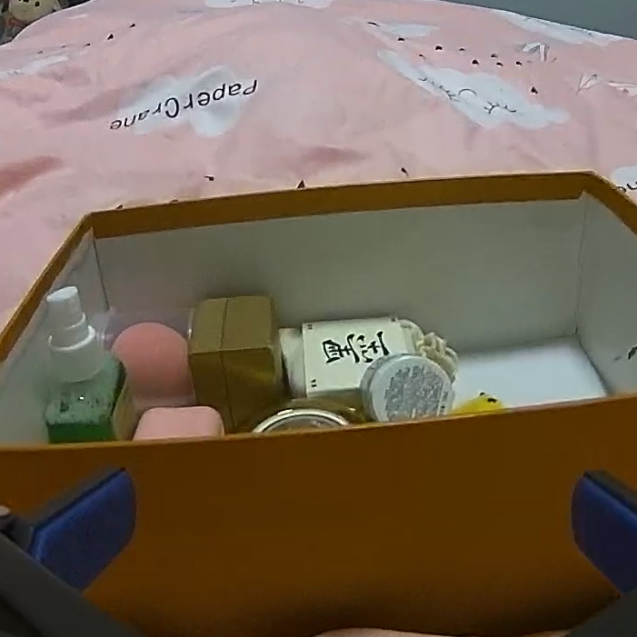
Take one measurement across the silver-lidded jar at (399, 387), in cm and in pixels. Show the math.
Actual span ≈ 4.4 cm
Edges: (359, 393), (452, 380)
Span in pixels = sqrt((452 - 359)^2 + (393 - 380)^2) = 94 px
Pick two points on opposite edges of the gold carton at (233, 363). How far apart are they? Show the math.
Actual span ≈ 4.6 cm
Edges: (189, 372), (278, 356)
Span in pixels = sqrt((278 - 189)^2 + (372 - 356)^2) = 90 px
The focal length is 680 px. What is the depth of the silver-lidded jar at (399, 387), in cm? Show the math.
Distance = focal length * actual span / span in pixels = 680 * 4.4 / 94 = 31.8 cm
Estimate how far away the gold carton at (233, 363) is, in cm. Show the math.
Distance = focal length * actual span / span in pixels = 680 * 4.6 / 90 = 34.8 cm
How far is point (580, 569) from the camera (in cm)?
21.7
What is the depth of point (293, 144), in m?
0.609
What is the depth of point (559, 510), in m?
0.203
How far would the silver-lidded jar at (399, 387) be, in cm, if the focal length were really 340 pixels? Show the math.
Distance = focal length * actual span / span in pixels = 340 * 4.4 / 94 = 15.9 cm
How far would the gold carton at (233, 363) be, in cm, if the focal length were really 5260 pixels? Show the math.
Distance = focal length * actual span / span in pixels = 5260 * 4.6 / 90 = 268.8 cm
